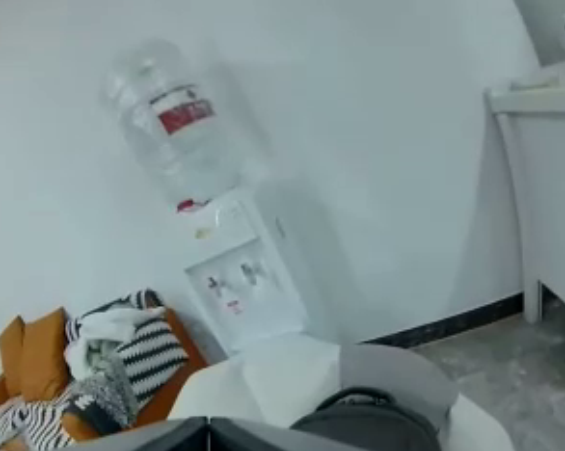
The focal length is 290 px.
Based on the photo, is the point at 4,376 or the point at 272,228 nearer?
the point at 272,228

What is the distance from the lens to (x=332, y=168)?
0.949 m

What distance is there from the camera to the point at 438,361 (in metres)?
1.019

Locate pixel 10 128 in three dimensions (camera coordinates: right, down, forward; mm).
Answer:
(-1211, -510, 976)

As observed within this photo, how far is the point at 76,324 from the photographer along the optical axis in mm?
1115

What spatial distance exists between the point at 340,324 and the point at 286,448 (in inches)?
44.24

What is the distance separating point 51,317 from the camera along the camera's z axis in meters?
1.165

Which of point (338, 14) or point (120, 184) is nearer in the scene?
point (338, 14)

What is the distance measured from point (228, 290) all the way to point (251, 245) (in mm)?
154

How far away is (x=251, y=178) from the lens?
926mm

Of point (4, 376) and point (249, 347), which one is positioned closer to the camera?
point (249, 347)

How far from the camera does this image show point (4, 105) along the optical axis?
94.4cm

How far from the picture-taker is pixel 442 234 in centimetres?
98.3

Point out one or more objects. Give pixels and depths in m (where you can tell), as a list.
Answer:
- backpack [373,428]
- seat [265,382]: 0.622 m

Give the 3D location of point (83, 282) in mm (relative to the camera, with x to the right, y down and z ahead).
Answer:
(-956, 260, 1184)

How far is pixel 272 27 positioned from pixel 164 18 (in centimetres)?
35.8

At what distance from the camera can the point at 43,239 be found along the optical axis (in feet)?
3.718

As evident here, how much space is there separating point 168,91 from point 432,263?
3.251 ft
